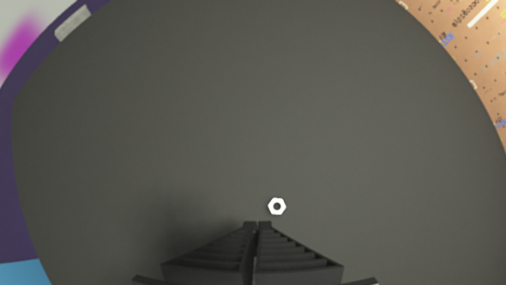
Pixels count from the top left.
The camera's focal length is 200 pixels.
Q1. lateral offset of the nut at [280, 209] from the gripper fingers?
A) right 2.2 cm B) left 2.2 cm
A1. A)

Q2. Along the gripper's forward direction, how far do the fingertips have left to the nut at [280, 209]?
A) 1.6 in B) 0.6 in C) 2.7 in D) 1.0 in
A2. C)

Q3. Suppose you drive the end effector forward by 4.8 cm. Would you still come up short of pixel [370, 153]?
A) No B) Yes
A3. B)

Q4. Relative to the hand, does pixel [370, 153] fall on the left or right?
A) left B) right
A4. B)

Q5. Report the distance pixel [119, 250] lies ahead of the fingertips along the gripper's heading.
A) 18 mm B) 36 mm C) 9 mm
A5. B)

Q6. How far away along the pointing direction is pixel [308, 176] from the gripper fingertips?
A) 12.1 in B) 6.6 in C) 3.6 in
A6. C)

